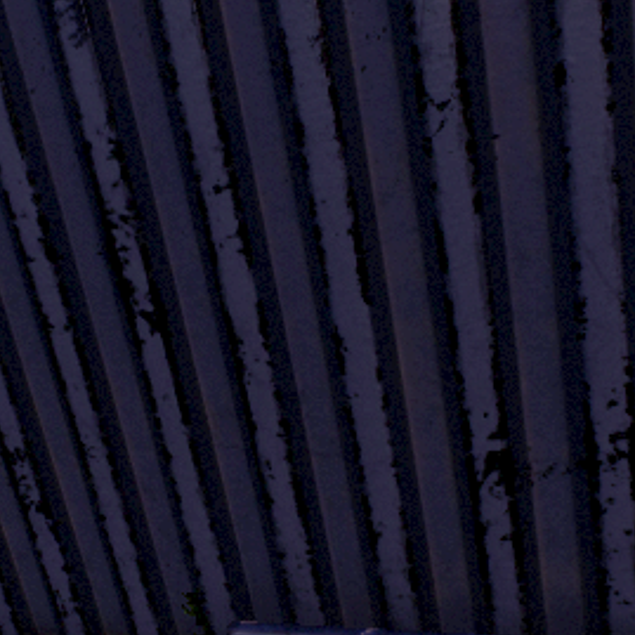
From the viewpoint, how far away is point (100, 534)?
234 cm

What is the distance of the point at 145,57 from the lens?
181cm

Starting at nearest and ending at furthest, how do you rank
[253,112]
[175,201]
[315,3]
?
[315,3], [253,112], [175,201]

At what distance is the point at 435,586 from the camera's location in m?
2.13

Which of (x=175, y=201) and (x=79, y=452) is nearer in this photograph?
(x=175, y=201)

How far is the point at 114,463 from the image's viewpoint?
2.21 metres

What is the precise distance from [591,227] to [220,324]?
92 cm

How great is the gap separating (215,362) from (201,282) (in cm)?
23

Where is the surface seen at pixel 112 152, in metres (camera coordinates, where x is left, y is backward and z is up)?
(0.53, -1.87, 0.42)

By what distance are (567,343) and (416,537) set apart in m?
0.67

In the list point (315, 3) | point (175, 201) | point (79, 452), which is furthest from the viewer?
point (79, 452)

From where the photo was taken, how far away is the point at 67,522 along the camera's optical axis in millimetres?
2358

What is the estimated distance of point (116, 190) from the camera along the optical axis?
1.90m

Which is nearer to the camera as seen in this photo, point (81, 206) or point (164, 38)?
point (164, 38)

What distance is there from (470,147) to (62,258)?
3.63 ft

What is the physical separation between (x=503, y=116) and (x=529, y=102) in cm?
6

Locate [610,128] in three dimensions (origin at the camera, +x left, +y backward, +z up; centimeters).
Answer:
(-59, -162, 39)

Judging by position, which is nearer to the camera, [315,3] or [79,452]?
[315,3]

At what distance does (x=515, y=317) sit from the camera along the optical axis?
1.83 meters

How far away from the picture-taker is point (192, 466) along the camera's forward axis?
214 centimetres

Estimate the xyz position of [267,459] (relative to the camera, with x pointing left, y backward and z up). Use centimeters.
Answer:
(14, -207, -39)

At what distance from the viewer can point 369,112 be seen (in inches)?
68.5

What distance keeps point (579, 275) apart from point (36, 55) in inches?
55.7
